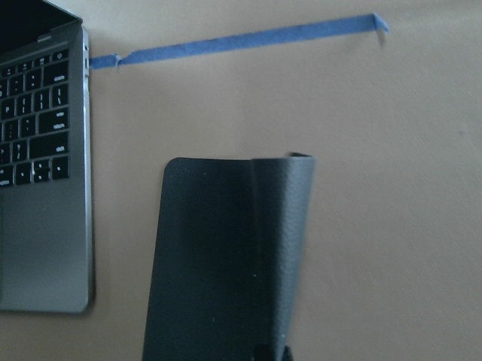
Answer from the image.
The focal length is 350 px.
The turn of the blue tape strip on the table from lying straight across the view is 2 degrees.
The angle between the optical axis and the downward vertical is 21 degrees.
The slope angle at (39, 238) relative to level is 2 degrees.
